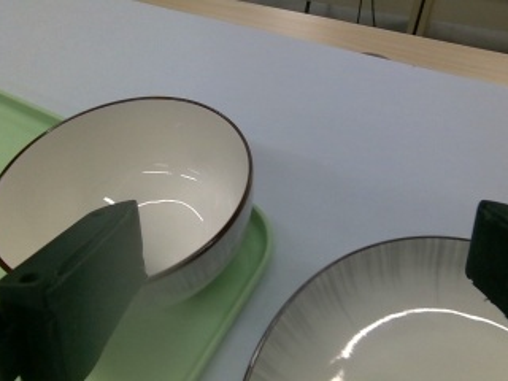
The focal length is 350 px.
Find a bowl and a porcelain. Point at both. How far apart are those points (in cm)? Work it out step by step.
Bowl: at (154, 151), depth ≈ 20.4 cm
Porcelain: at (388, 319), depth ≈ 16.4 cm
Gap across the image ≈ 15.1 cm
Depth gap = 20.4 - 16.4 = 4.0 cm
Distance = √(gap across the image² + depth gap²) = √(15.1² + 4.0²) = 15.6 cm
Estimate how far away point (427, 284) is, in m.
0.166
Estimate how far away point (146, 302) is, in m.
0.136
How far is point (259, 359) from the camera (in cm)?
13.7
